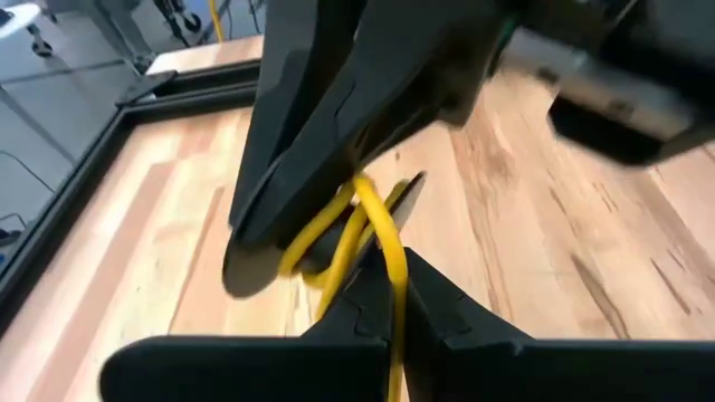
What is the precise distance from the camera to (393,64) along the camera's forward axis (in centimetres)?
8.6

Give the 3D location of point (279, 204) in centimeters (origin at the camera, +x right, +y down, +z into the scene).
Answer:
(-2.1, 0.0, 9.5)

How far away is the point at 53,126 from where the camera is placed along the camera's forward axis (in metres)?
2.026

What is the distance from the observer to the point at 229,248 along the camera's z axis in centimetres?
9.8

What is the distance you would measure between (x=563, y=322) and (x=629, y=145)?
0.137 meters

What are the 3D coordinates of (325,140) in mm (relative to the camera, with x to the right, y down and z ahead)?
(-9, -16, 91)

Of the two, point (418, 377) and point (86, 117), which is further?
point (86, 117)

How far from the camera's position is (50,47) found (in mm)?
2863

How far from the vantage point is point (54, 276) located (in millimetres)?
304

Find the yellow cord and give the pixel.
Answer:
[360, 228]

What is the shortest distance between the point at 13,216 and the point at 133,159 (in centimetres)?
170.0

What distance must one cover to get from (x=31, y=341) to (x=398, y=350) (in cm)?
31.7

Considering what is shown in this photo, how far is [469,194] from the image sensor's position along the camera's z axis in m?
0.281

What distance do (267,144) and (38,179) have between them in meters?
2.205

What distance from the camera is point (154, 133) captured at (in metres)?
0.418

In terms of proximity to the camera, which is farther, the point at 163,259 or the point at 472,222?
the point at 163,259

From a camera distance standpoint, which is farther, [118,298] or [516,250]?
[118,298]

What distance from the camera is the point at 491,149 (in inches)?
12.09
